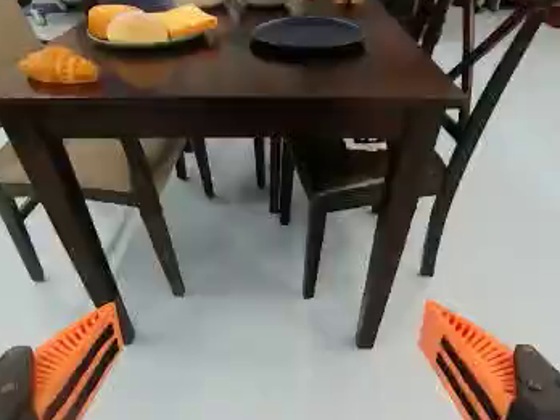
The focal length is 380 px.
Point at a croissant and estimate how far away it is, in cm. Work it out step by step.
Pixel: (61, 68)
Edges: (18, 64), (95, 64)
Span in pixels = 95 - 18 = 77 px
Actual span ≈ 12.9 cm
Distance = focal length × actual span / span in pixels = 380 × 12.9 / 77 = 63.7 cm
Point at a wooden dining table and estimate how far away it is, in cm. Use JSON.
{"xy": [222, 119], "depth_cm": 62.5}
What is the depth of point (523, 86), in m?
2.547
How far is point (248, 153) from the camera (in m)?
1.870
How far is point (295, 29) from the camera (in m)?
0.878
